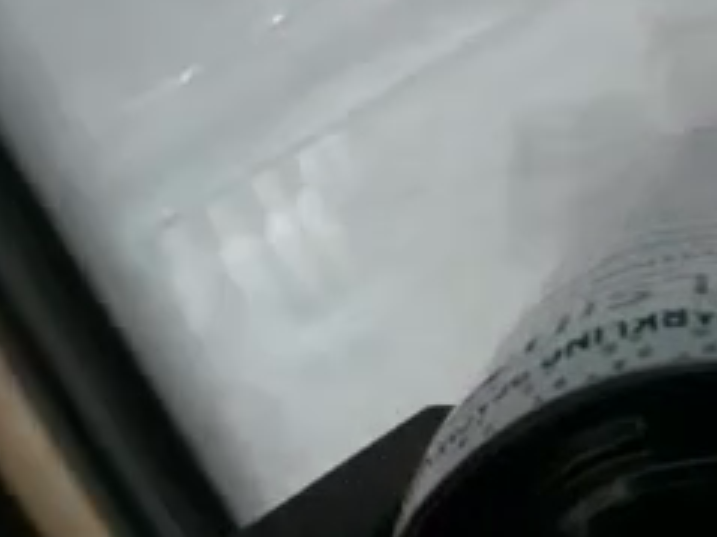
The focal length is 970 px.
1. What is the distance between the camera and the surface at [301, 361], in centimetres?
24.8 centimetres
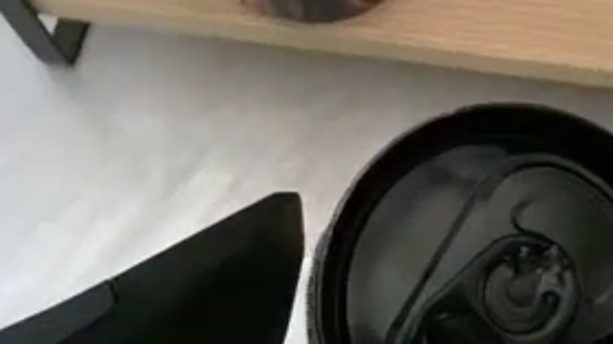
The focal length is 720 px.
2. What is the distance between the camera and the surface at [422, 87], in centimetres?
27.1 centimetres
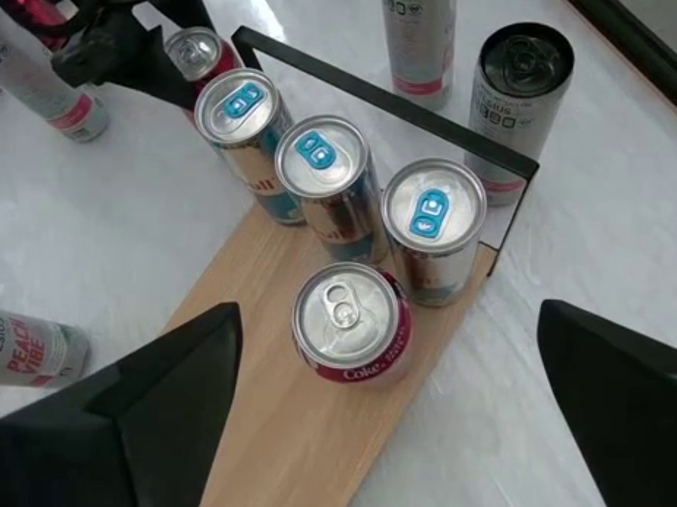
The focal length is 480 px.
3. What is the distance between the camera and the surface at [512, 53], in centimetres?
28.6 centimetres
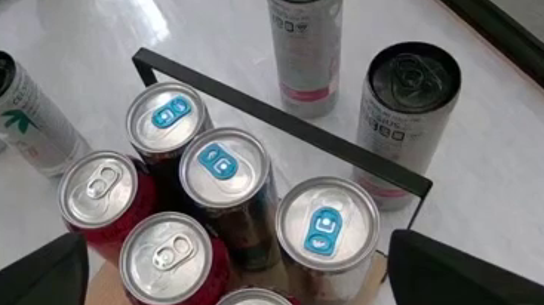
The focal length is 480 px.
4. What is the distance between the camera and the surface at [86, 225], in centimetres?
27.6 centimetres
